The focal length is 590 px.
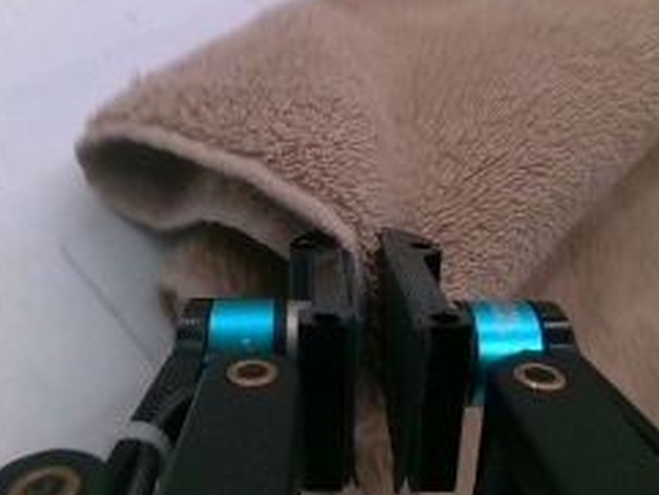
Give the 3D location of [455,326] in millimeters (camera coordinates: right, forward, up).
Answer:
(16, 77, -10)

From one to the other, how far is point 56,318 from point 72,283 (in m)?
0.011

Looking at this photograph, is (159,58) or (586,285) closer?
(586,285)

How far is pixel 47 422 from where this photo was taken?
0.406 feet

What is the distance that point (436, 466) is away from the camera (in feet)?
0.269

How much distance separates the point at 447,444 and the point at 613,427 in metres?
0.024

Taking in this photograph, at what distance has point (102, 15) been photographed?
0.675 feet

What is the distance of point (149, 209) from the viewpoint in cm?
14.2

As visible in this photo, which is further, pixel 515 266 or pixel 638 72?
pixel 638 72

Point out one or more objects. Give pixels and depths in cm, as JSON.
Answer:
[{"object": "towel", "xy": [542, 102], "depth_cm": 15.8}]

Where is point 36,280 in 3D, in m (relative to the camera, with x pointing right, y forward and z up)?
(-0.073, 0.143, -0.008)

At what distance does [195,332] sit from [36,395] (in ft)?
0.217

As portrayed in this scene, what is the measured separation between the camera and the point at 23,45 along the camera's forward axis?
0.189m

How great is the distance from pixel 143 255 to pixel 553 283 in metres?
0.112

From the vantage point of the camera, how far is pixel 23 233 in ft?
0.490

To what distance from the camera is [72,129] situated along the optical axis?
17.3cm

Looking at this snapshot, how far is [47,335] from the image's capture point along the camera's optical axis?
0.135 meters

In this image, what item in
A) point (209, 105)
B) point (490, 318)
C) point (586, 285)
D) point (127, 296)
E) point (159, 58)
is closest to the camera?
point (490, 318)
